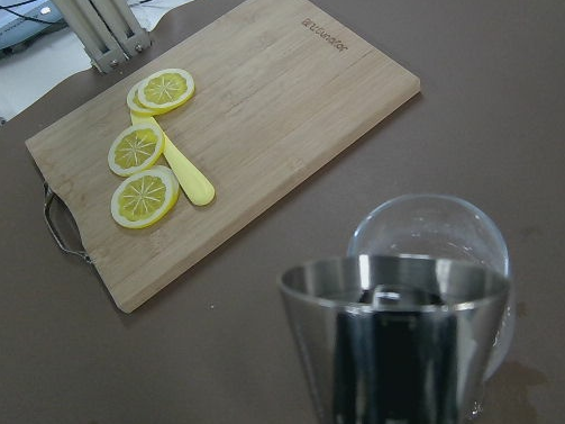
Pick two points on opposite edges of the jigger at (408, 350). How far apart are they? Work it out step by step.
Real span ≈ 7.0 cm
Edges: (298, 350), (489, 350)
Apparent span = 489 − 298 = 191 px
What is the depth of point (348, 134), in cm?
47.5
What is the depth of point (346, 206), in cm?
44.9
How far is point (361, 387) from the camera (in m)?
0.18
